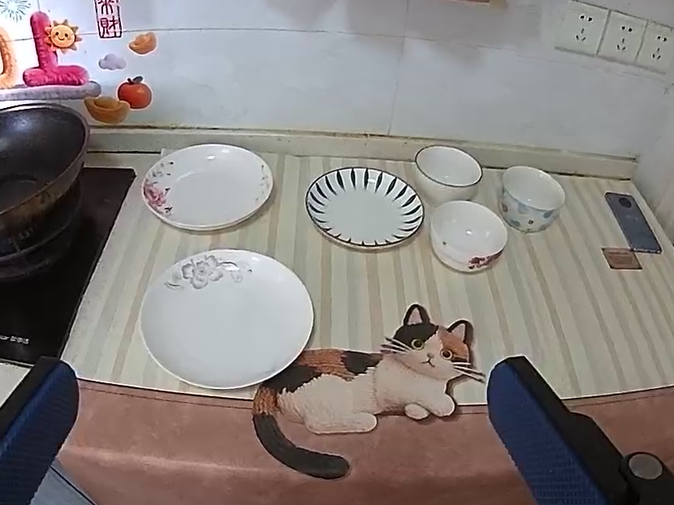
[request] In this photo, which edge of the phone faces toward the grey flower at (226, 317): right or left?
[reply] left
[request] If a marble started at the grey flower at (226, 317) and rolled straight toward the left edge of the photo, would it cross the photo's centre line?
[reply] no
[request] After mirroring the image left-to-right, is the phone on the right or left side?
[reply] left
